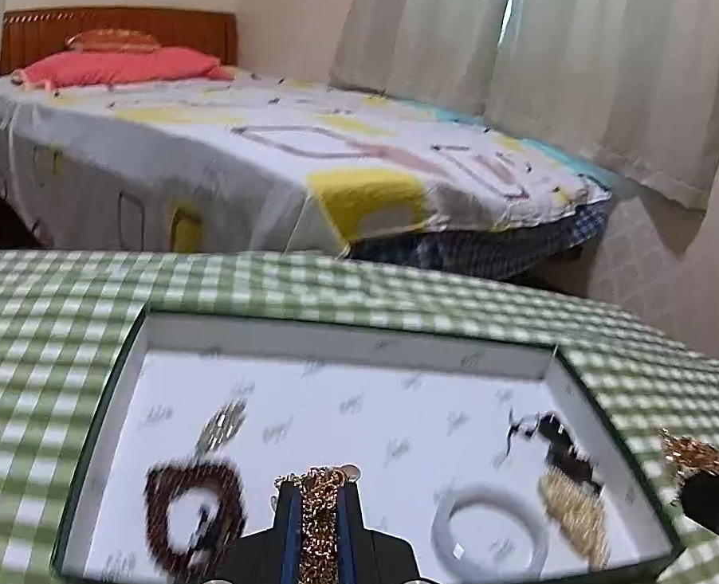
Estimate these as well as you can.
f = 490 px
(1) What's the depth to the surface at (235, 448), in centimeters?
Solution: 27
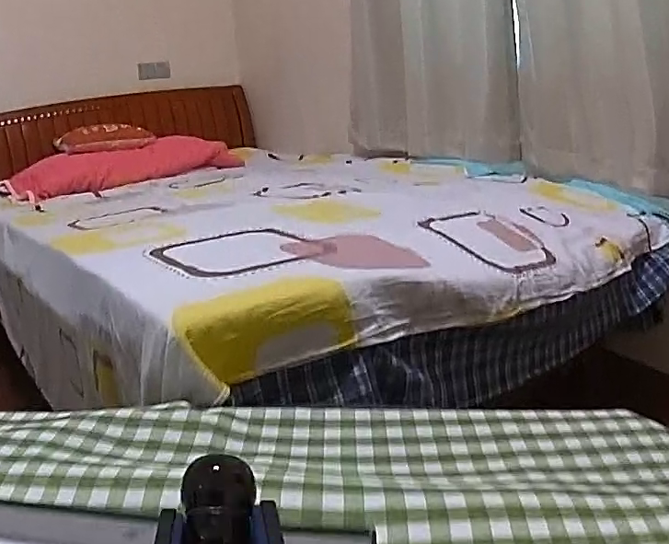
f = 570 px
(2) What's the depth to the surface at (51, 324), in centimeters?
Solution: 92
